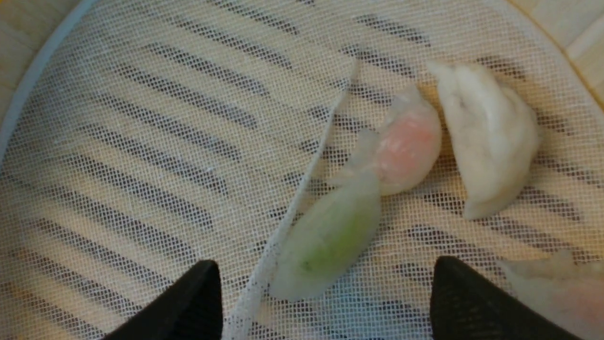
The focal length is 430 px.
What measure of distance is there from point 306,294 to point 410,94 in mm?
84

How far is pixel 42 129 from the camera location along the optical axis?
181 mm

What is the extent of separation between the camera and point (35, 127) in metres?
0.181

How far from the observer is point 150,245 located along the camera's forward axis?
0.169 metres

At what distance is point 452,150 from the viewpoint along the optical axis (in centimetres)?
15.7

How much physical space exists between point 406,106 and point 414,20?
34 millimetres

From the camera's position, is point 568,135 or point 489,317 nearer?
point 489,317

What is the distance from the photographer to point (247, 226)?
6.51 inches

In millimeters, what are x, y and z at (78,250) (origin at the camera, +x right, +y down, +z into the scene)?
(-89, 32, 173)

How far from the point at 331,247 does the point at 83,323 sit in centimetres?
10.2

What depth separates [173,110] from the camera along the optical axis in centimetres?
17.5

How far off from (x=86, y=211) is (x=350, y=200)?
0.106 m

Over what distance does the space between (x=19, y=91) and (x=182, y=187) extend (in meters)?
0.079

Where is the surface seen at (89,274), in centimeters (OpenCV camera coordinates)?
(-8.4, 4.1, 17.1)

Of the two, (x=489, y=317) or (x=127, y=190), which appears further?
(x=127, y=190)

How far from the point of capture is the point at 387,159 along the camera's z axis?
0.495 feet

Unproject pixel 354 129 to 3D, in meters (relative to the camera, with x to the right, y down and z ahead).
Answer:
(0.020, -0.015, 0.166)

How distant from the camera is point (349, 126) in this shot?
0.544ft

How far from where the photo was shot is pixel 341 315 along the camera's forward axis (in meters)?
0.158

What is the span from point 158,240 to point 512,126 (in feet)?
0.442

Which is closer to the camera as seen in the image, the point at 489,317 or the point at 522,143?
the point at 489,317
